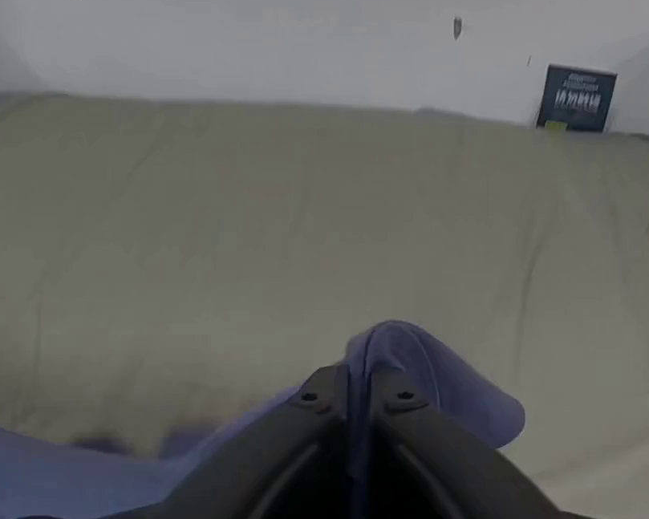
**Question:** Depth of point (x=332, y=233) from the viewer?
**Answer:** 68.7 centimetres

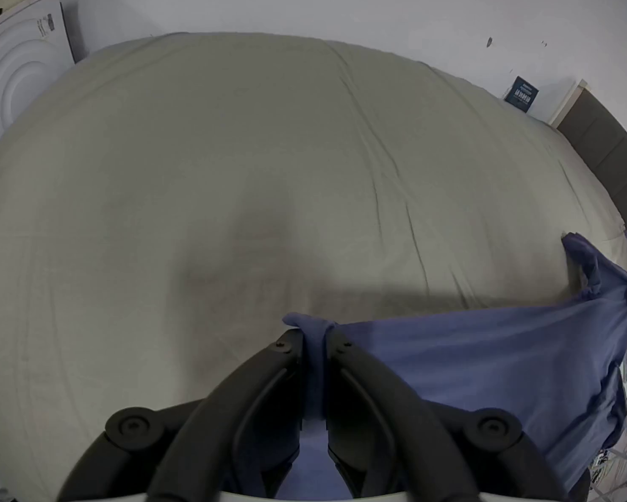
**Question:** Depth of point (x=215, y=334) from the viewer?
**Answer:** 16.4 centimetres

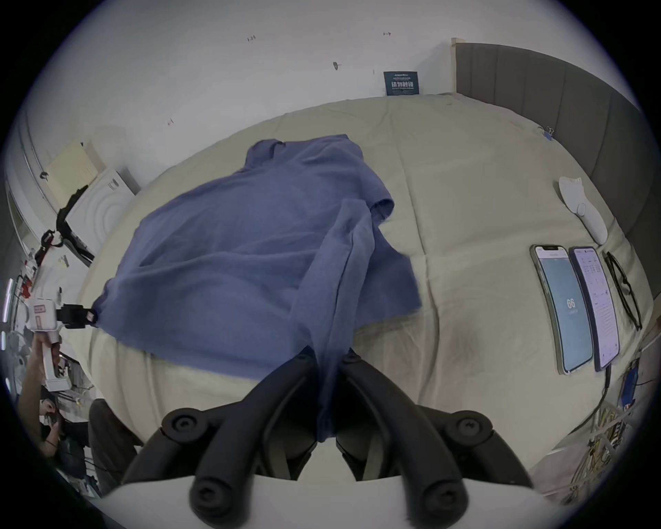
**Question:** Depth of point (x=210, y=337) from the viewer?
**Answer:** 16.7 centimetres

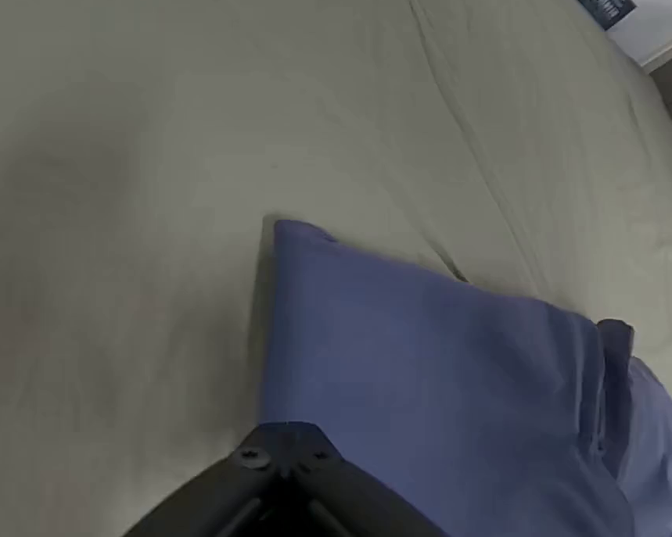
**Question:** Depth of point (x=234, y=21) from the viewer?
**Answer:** 17.1 centimetres

